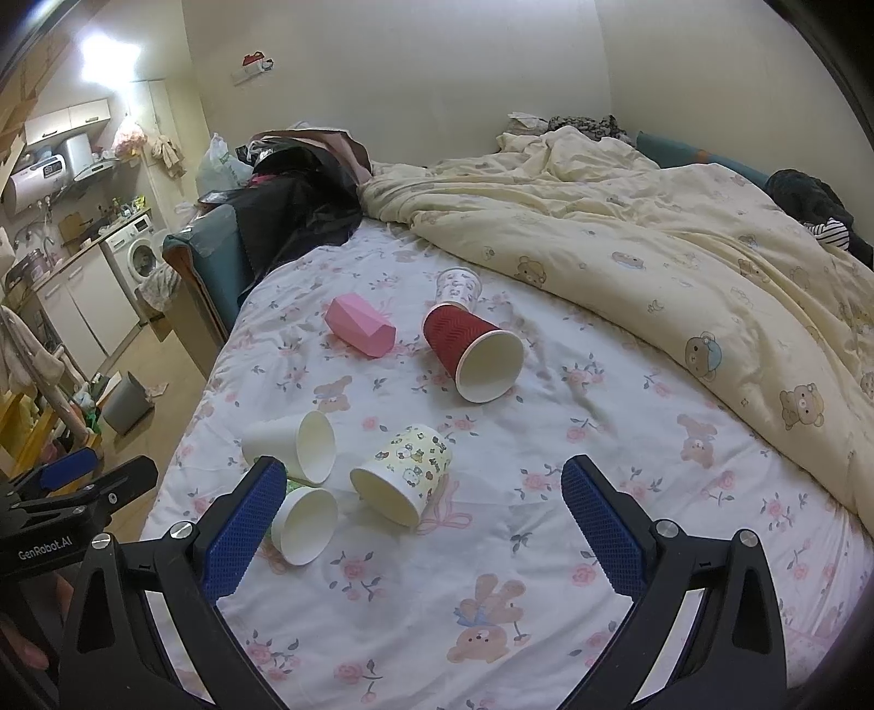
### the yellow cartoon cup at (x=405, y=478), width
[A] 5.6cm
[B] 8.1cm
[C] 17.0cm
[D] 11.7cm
A

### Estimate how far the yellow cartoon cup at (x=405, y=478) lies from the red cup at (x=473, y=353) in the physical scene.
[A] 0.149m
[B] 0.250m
A

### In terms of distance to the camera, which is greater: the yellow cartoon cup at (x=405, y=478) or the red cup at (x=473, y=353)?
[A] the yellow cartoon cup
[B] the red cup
B

